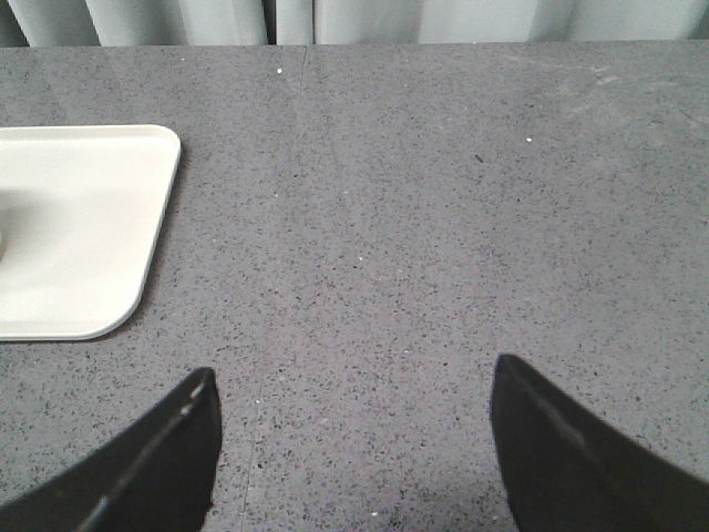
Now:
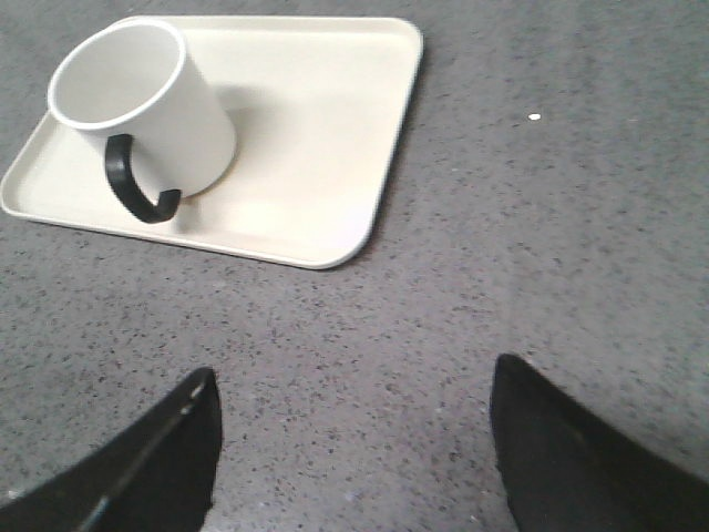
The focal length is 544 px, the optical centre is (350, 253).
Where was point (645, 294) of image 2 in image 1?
[361, 312]
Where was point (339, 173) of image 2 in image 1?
[110, 254]
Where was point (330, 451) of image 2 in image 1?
hidden
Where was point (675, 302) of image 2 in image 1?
[382, 314]
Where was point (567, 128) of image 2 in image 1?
[300, 201]
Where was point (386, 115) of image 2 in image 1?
[152, 203]
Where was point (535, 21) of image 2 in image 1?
[272, 126]
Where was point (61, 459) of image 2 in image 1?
out of view
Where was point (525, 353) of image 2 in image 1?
[277, 371]
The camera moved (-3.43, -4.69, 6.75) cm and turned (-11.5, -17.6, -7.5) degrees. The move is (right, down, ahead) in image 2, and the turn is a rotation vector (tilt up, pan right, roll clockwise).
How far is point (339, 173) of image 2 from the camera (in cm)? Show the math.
Match in image 1: (110, 254)
Lens distortion: small
With the camera's turn undone = (110, 254) rotated by (11.5, 17.6, 7.5) degrees = (296, 128)
Parallax in y = 128 − 173 = -45 px
Pixels from centre = 128 − 253 = -125 px
Depth = (focal length × move down − pixels from centre × move ahead) / parallax = (544 × (-4.69) − (-125) × 6.75) / (-45) = (-2551.36 − (-843.75)) / (-45) = -1707.61 / (-45) = 37.9 cm
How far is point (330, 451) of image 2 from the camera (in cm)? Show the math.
Match in image 1: hidden, so can't triangulate
Estimated depth ≈ 28.7 cm
